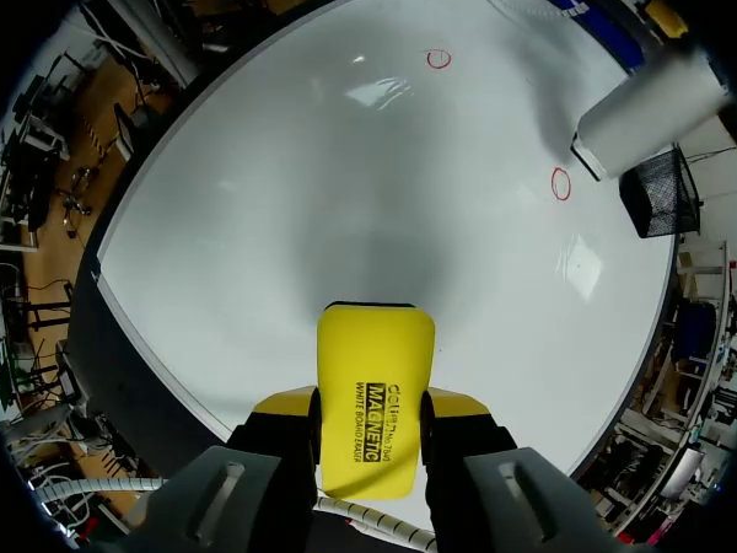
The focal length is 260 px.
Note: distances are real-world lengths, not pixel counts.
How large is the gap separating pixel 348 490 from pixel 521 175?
9.57 inches

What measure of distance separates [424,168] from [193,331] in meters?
0.211

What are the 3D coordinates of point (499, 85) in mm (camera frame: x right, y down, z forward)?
(125, -184, 174)

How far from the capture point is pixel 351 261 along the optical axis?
0.168 metres

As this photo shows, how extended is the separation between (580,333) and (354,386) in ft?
0.706

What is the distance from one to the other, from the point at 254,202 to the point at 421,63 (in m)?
0.190

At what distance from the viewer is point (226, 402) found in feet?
0.538

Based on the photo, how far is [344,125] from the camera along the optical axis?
0.169 m

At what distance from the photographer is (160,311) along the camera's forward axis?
6.40 inches

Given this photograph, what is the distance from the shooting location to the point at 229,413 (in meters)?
0.164

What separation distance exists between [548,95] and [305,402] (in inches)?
13.36

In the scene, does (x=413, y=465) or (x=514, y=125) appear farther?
(x=514, y=125)

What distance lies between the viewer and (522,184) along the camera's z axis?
0.173m

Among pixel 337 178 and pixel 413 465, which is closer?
pixel 413 465

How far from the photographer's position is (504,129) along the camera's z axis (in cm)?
17.3

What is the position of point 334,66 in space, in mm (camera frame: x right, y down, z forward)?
(-30, -182, 169)

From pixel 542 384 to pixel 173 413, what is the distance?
0.330 metres

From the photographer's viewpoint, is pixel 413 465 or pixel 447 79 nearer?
pixel 413 465

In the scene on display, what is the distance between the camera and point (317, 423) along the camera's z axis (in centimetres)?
8.8

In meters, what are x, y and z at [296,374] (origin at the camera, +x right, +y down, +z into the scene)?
(-0.050, 0.068, 0.166)

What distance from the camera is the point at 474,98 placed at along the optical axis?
6.81 inches
